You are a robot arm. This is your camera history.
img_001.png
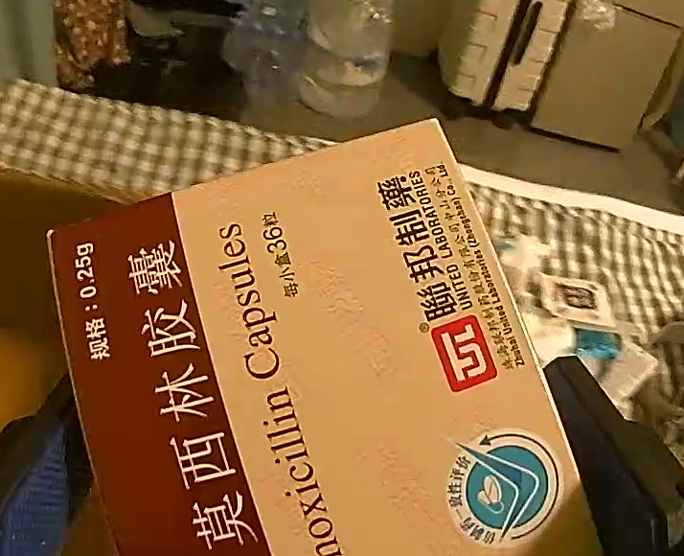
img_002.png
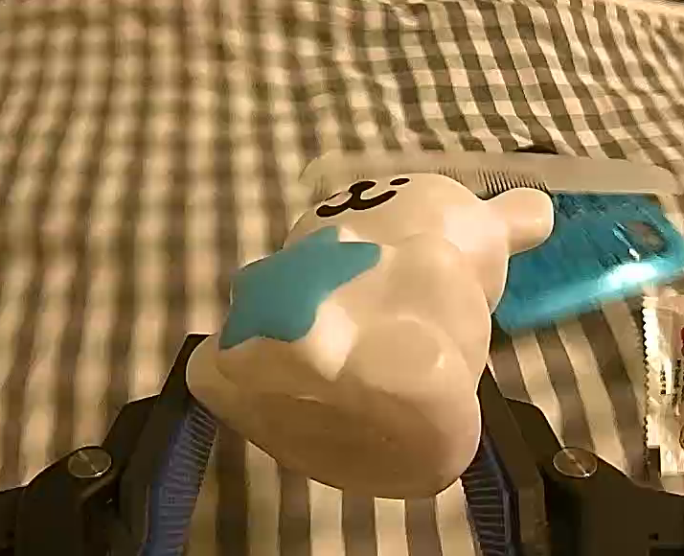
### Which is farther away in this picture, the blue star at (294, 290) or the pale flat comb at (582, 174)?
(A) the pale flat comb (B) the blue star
A

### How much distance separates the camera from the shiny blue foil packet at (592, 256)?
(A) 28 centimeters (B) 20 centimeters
B

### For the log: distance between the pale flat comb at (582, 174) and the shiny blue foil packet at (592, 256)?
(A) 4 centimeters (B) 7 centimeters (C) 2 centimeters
A

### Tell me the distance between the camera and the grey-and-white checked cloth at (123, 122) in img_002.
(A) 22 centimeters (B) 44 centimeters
A

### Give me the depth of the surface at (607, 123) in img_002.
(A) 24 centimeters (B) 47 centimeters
A

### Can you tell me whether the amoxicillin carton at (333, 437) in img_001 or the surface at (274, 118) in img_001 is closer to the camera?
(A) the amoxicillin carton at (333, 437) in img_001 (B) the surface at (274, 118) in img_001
A

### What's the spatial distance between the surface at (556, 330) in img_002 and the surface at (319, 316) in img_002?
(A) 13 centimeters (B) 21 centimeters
A

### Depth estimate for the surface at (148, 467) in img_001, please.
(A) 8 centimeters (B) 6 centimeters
A

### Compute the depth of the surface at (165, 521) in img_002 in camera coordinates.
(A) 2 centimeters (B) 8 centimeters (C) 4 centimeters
B

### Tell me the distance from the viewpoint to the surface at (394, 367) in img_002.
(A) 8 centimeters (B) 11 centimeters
A

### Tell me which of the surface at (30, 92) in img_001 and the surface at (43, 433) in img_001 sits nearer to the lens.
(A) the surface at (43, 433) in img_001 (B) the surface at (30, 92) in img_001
A

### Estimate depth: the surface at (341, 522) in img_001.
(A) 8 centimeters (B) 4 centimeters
A

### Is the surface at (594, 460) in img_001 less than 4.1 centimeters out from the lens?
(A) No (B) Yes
A

